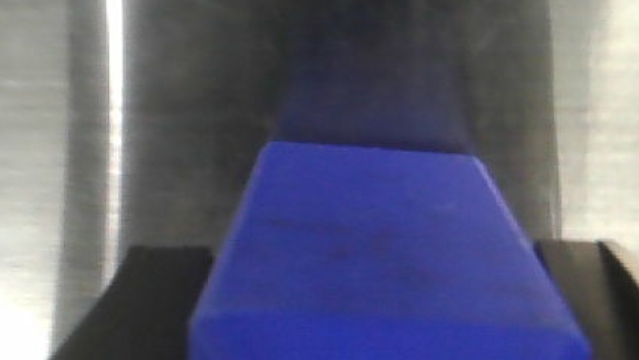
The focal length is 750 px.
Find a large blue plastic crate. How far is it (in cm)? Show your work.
Position in the image: (384, 333)
Opposite edges: (195, 312), (568, 312)
Size in pixels = 568 - 195 = 373 px
Physical size ~ 3.6 cm
Distance = focal length * physical size / size in pixels = 750 * 3.6 / 373 = 7.2 cm
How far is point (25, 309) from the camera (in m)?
0.161
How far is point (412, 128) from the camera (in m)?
0.156
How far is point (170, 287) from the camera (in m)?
0.090
